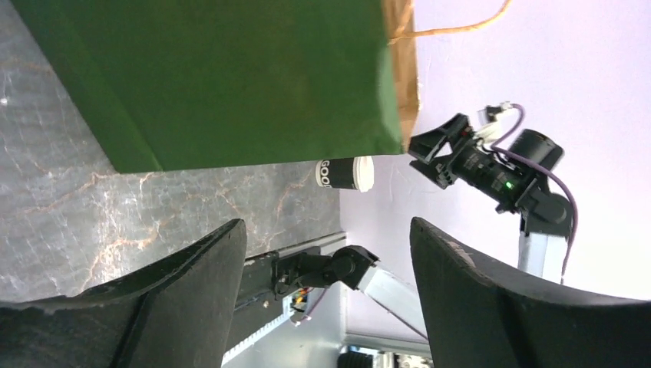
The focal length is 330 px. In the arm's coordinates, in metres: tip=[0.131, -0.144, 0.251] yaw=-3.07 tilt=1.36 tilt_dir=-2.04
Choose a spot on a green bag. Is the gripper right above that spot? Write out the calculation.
Green bag: at (216, 83)
Spot straight below the gripper: (16, 226)
Error right in the picture ≈ 0.028 m
Error up in the picture ≈ 0.094 m
Picture right, in the arm's axes = (cos(yaw), sin(yaw)) = (cos(-3.07), sin(-3.07)) = (-0.997, -0.072)
Picture up, in the arm's axes = (-sin(yaw), cos(yaw)) = (0.072, -0.997)
Move = error right · picture right + error up · picture up = 0.028 · (-0.997, -0.072) + 0.094 · (0.072, -0.997) = (-0.021, -0.096) m
Goal = tip + move = (0.131, -0.144) + (-0.021, -0.096) = (0.110, -0.240) m
Length of the move = √((-0.021)² + (-0.096)²) = 0.098 m
Lined up (within 0.02 m)? 0.098 ≥ 0.02, so no
